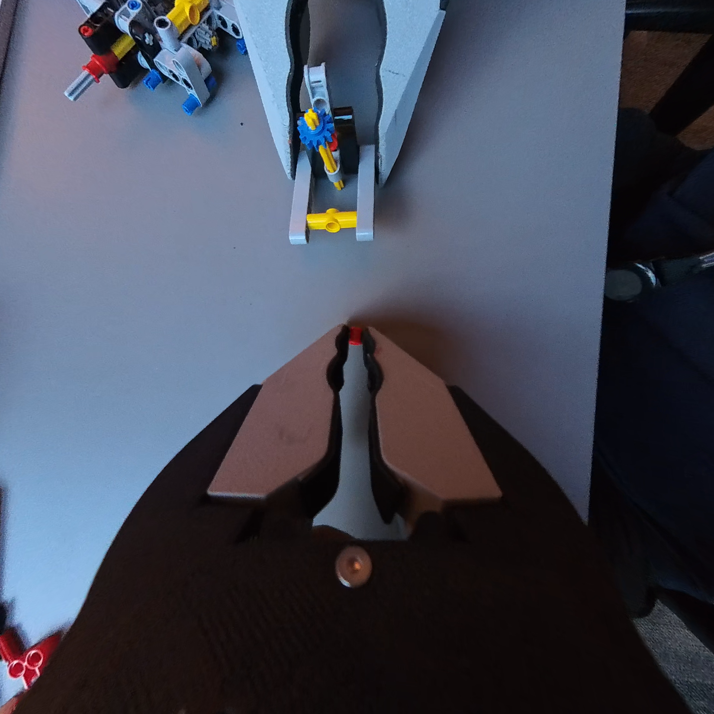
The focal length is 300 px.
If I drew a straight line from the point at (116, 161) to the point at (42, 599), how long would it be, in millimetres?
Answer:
221 millimeters
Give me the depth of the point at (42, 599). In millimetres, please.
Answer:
139 millimeters
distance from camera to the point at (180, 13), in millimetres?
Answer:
145 millimeters
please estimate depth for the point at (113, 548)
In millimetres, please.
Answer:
56 millimeters
